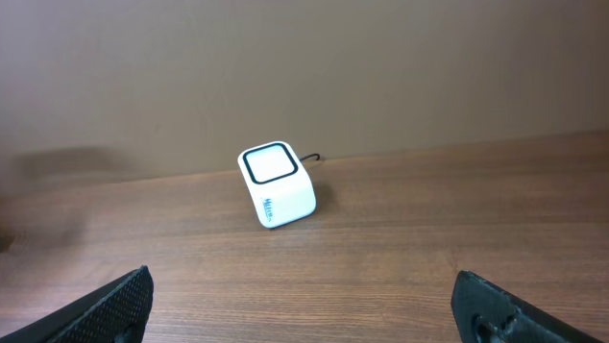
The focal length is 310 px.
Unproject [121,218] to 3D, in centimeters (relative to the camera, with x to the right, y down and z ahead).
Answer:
(-34.4, 8.8, 57.9)

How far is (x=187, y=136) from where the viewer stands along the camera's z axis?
0.670m

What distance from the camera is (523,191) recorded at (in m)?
0.420

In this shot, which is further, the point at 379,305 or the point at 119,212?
the point at 119,212

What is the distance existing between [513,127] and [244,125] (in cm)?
50.1

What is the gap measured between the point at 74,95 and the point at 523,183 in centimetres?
85.9

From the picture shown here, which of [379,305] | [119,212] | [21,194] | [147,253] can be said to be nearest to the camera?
[379,305]

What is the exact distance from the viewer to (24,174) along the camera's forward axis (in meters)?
0.802

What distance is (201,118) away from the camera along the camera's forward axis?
2.109ft

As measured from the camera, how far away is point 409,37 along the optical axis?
51.0cm

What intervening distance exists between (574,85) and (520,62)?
97 millimetres

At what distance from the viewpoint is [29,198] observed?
0.777m

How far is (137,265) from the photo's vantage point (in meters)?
0.436

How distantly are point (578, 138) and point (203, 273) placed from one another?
0.628 meters

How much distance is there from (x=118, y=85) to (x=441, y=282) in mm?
682

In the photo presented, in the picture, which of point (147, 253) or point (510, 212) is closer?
point (510, 212)

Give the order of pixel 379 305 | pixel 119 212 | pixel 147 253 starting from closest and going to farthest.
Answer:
pixel 379 305, pixel 147 253, pixel 119 212

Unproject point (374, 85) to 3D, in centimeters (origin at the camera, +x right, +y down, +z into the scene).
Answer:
(12.4, -15.3, 55.6)

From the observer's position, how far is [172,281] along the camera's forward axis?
392mm

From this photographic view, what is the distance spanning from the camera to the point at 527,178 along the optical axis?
44.5cm

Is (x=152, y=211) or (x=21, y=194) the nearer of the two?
(x=152, y=211)

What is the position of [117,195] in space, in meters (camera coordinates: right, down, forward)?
(-0.411, 0.053, 0.679)

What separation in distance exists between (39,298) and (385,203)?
0.492 metres
